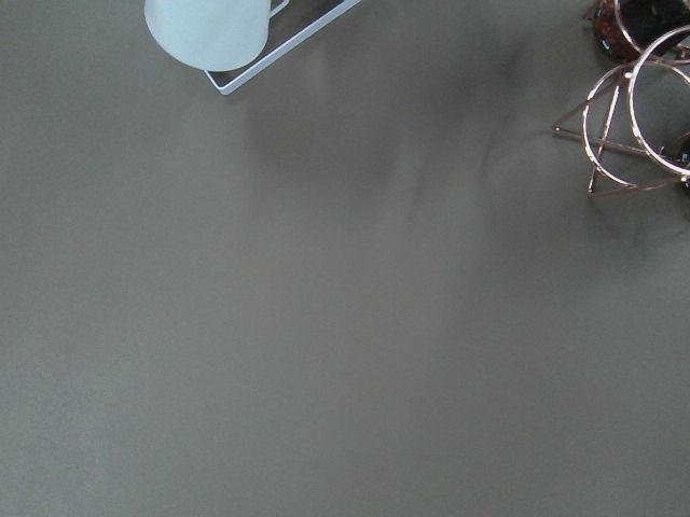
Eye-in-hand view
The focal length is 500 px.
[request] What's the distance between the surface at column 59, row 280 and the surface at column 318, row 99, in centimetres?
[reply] Approximately 25.0 centimetres.
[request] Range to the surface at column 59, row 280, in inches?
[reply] Approximately 15.7 inches.
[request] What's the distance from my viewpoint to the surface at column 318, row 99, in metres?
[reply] Approximately 0.390 metres.
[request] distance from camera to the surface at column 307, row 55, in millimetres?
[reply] Approximately 389 millimetres.
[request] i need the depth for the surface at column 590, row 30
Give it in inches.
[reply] Approximately 15.2 inches.
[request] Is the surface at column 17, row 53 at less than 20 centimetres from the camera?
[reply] Nope.
